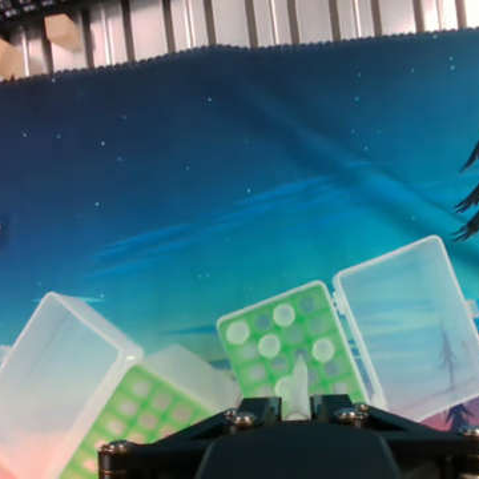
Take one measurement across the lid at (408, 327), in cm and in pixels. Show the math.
Physical size ~ 15.6 cm
Edge pixels: (381, 257), (442, 410)
Size in the image = sqrt((442 - 381)**2 + (410 - 257)**2) = 165 px
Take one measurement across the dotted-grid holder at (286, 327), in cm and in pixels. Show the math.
Physical size ~ 8.5 cm
Edge pixels: (237, 379), (344, 339)
Size in the image = sqrt((344 - 237)**2 + (379 - 339)**2) = 114 px
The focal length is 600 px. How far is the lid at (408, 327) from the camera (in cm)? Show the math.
Depth = focal length * physical size / size in the image = 600 * 15.6 / 165 = 56.7 cm
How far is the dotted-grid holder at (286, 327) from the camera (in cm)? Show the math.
Depth = focal length * physical size / size in the image = 600 * 8.5 / 114 = 44.7 cm
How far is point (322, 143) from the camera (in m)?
0.579
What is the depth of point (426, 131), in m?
0.577
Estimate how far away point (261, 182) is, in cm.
58.0
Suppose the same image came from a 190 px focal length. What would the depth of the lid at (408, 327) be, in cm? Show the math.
Depth = focal length * physical size / size in the image = 190 * 15.6 / 165 = 18.0 cm
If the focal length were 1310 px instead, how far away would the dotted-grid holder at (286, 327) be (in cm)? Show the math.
Depth = focal length * physical size / size in the image = 1310 * 8.5 / 114 = 97.7 cm
